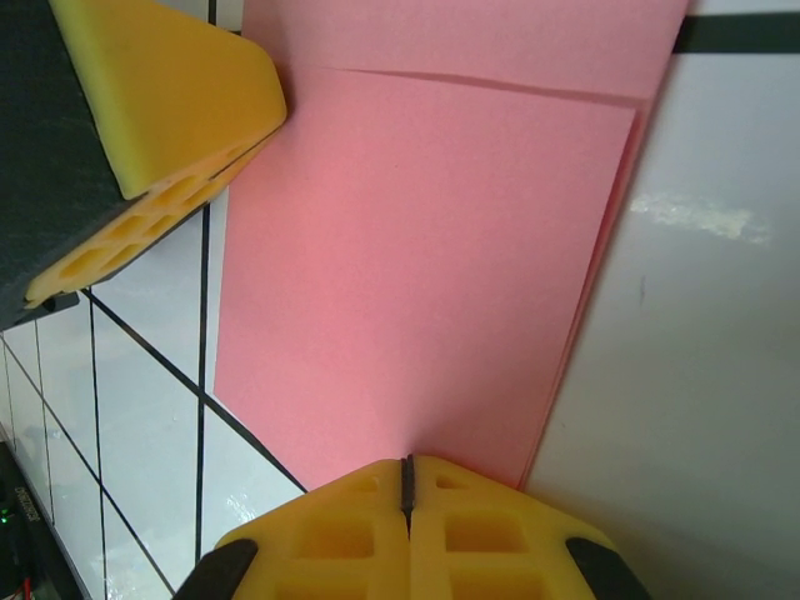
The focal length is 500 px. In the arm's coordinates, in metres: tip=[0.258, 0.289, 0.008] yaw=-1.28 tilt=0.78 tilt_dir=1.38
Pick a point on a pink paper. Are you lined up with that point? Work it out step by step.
Pink paper: at (415, 224)
Going straight down, the gripper lands at: (420, 481)
Offset right in the picture ~ 0.001 m
Offset up in the picture ~ 0.049 m
Picture right, in the arm's axes = (cos(yaw), sin(yaw)) = (cos(-1.28), sin(-1.28)) = (0.287, -0.958)
Picture up, in the arm's axes = (-sin(yaw), cos(yaw)) = (0.958, 0.287)
Move = offset right * picture right + offset up * picture up = 0.001 * (0.287, -0.958) + 0.049 * (0.958, 0.287) = (0.047, 0.013) m
Goal = tip + move = (0.258, 0.289) + (0.047, 0.013) = (0.305, 0.302) m
Length of the move = sqrt(0.047**2 + 0.013**2) = 0.049 m
Lined up (within 0.02 m)? 0.049 >= 0.02, so no
